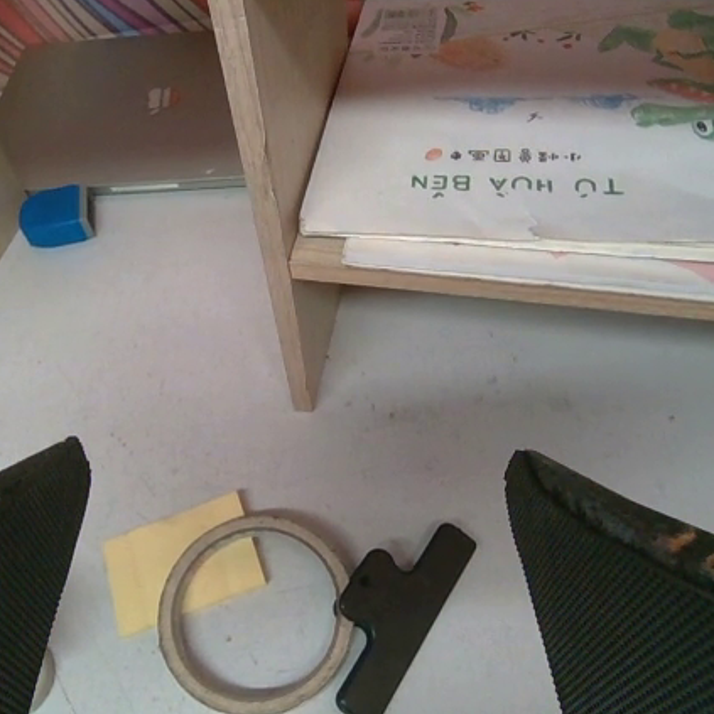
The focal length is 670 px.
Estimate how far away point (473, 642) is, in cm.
30.8
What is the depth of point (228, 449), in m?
0.378
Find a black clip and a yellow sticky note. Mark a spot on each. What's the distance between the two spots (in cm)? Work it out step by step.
Black clip: at (394, 605), depth ~ 31.0 cm
Yellow sticky note: at (139, 557), depth ~ 34.4 cm
Difference in the image plane ~ 12.7 cm
Depth difference = 34.4 - 31.0 = 3.4 cm
Distance = sqrt(difference in the image plane**2 + depth difference**2) = sqrt(12.7**2 + 3.4**2) = 13.1 cm
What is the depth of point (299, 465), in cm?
36.8
